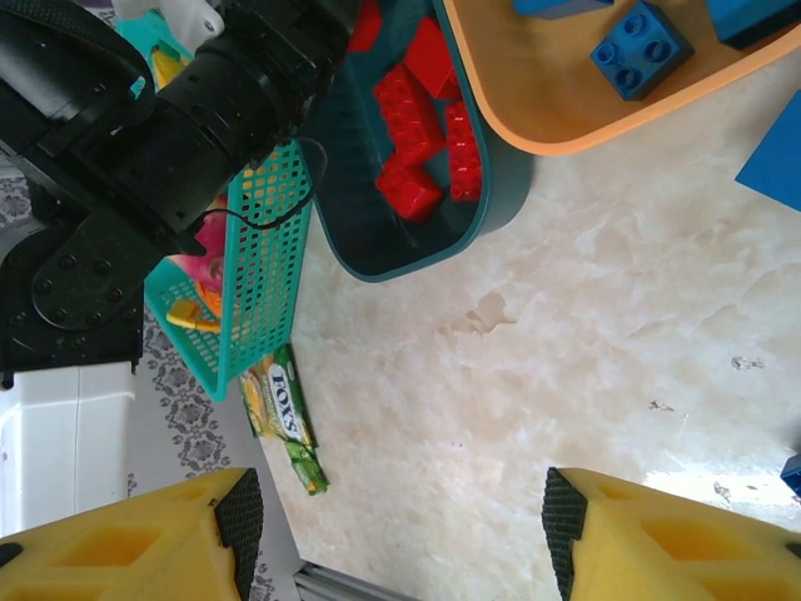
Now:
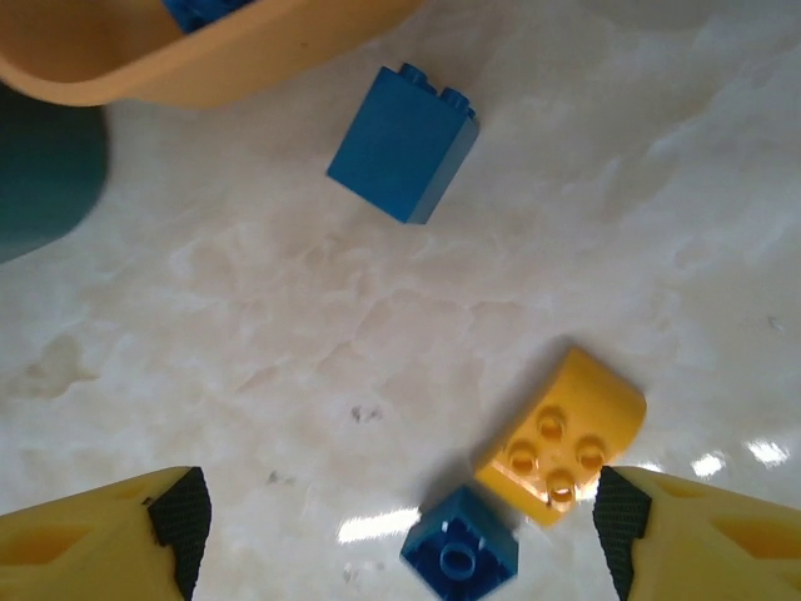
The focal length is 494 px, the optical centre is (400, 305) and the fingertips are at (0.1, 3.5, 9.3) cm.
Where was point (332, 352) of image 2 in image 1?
[716, 312]
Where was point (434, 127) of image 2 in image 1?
out of view
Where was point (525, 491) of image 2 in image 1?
out of view
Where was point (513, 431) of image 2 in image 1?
out of view
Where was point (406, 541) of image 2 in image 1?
[785, 467]
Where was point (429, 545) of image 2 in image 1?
out of view
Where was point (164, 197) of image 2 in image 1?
[575, 194]
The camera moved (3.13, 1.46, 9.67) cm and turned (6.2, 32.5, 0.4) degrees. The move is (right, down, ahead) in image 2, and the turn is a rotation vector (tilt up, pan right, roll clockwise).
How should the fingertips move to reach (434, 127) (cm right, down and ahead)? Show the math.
In image 1: out of view, so can't triangulate
Depth ≈ 15.0 cm
Right of the camera = (x - centre x) · depth / focal length = (434 - 400) · 15.0 / 494 = 1.0 cm
Down from the camera = (y - centre y) · depth / focal length = (127 - 305) · 15.0 / 494 = -5.4 cm
From the fingertips = (right, down, depth) - fingertips = (1.0, -5.4, 15.0) - (0.1, 3.5, 9.3) = (0.9, -8.9, 5.7) cm
Between the fingers? no
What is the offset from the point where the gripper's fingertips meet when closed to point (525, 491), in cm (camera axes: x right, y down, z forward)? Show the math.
In image 1: out of view, so can't triangulate
Depth ≈ 17.3 cm
Right of the camera = (x - centre x) · depth / focal length = (525 - 400) · 17.3 / 494 = 4.4 cm
Down from the camera = (y - centre y) · depth / focal length = (491 - 305) · 17.3 / 494 = 6.5 cm
From the fingertips = (right, down, depth) - fingertips = (4.4, 6.5, 17.3) - (0.1, 3.5, 9.3) = (4.3, 3.0, 8.0) cm
Between the fingers? no
